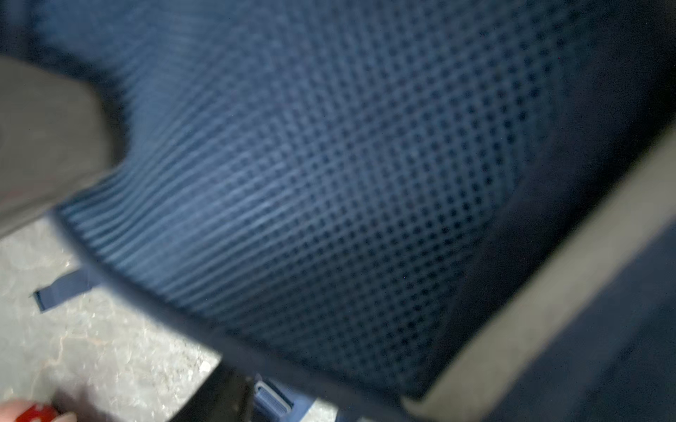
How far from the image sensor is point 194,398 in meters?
0.07

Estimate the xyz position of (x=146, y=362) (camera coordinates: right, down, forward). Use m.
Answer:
(-0.181, 0.144, 0.240)

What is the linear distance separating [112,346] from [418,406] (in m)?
0.34

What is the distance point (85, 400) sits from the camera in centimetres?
27.8

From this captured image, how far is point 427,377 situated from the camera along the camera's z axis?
0.04 m

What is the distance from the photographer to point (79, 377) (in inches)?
10.86

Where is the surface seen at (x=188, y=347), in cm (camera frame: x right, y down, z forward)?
(-12.8, 11.9, 22.0)

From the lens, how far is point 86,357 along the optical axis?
267mm

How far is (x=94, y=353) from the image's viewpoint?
26.2cm

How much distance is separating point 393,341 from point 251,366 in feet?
0.09

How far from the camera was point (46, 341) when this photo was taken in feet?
0.94

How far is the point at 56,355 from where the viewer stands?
0.932 feet

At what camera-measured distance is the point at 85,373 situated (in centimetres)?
27.2

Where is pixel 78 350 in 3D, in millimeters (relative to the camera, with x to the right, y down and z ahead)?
(-283, 150, 270)
